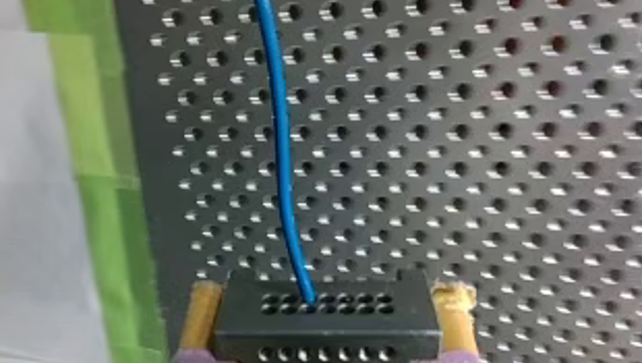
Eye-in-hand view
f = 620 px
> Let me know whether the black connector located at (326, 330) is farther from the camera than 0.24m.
no
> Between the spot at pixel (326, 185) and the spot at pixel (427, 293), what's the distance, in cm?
Estimated: 22.1cm.
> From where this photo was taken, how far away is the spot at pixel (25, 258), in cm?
Looks like 41.3cm.
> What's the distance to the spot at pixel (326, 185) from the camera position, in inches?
Somewhere near 13.4in.
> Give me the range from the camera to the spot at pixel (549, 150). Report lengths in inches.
I'd estimate 11.9in.
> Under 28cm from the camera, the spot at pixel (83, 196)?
no
